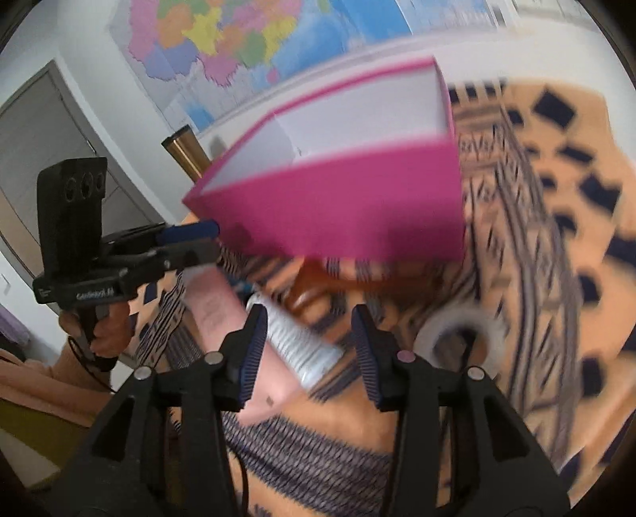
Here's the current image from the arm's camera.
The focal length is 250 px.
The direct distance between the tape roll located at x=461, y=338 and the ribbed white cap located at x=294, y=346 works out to 12 cm.
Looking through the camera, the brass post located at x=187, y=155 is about 51 cm away.
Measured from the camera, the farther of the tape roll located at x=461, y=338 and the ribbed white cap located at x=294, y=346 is the ribbed white cap.
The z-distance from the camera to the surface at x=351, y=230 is 18 cm.
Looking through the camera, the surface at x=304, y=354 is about 17 cm away.
